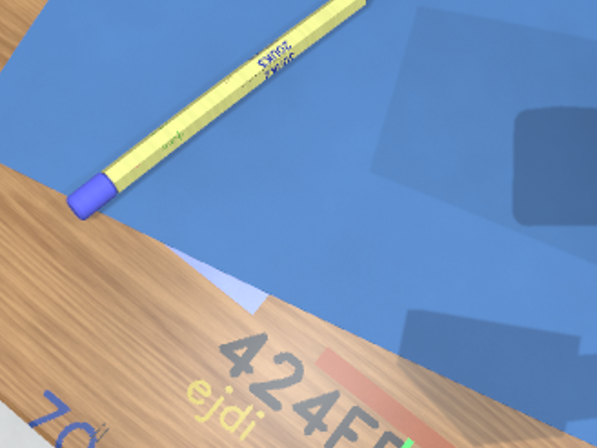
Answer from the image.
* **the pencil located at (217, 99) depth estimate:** 246mm
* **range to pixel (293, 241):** 246mm
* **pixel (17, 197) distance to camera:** 233mm
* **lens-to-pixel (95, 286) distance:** 230mm
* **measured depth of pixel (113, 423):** 219mm
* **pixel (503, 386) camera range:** 246mm
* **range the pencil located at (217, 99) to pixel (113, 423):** 106mm
